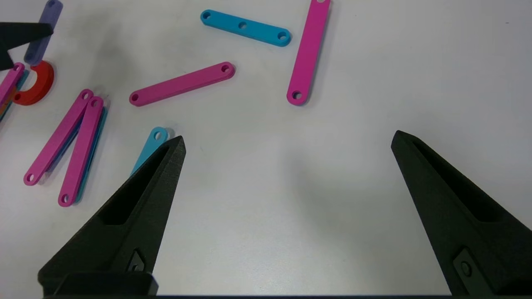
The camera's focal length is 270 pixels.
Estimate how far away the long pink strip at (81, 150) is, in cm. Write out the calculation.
Real size ≈ 12.8 cm
Opposite edges: (64, 206), (98, 97)
Apparent size = √((98 - 64)² + (206 - 97)²) = 114 px
Depth = focal length · real size / apparent size = 270 · 12.8 / 114 = 30.3 cm
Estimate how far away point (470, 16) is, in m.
0.26
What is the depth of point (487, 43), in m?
0.24
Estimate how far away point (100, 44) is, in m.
0.36
